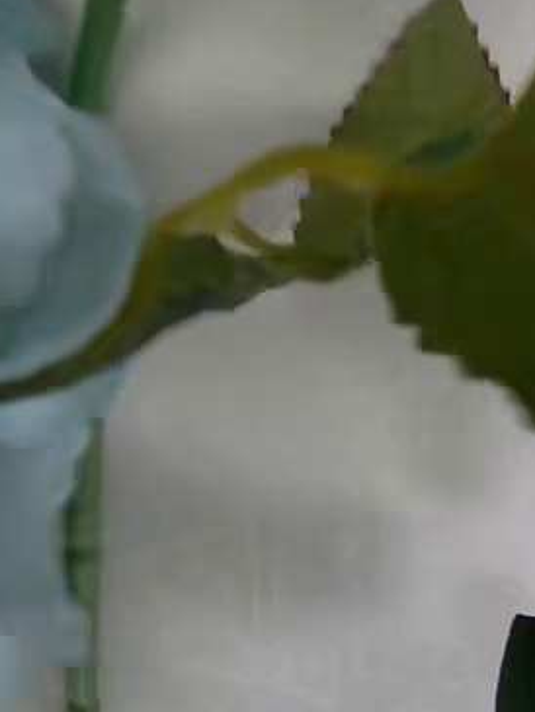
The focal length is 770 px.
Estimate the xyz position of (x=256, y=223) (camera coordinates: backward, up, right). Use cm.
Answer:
(-9.8, 1.7, -0.1)

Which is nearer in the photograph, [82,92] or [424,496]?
[82,92]

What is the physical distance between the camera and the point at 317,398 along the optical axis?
0.11 metres

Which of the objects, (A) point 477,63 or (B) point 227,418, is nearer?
(A) point 477,63

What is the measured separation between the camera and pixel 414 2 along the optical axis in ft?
0.29

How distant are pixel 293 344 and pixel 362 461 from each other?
22mm

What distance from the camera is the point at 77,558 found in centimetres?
12.0

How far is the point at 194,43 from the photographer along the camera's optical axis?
0.288 ft

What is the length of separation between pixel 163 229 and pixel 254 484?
4.2 centimetres

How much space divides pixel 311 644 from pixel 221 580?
20mm

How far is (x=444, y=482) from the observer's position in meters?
0.12

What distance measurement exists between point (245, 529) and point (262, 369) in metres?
0.03

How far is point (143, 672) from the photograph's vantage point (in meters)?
0.13

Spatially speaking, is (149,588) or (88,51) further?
(149,588)

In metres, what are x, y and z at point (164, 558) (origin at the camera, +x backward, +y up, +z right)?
(-0.122, -0.031, -0.016)

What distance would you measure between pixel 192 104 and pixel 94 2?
1.7 centimetres

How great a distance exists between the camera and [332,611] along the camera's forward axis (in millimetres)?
129

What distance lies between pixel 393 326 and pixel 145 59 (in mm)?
49

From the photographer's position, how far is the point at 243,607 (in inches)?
5.01

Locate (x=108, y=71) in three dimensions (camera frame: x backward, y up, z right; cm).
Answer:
(-8.8, 3.4, -1.9)

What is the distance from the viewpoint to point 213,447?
0.373 ft
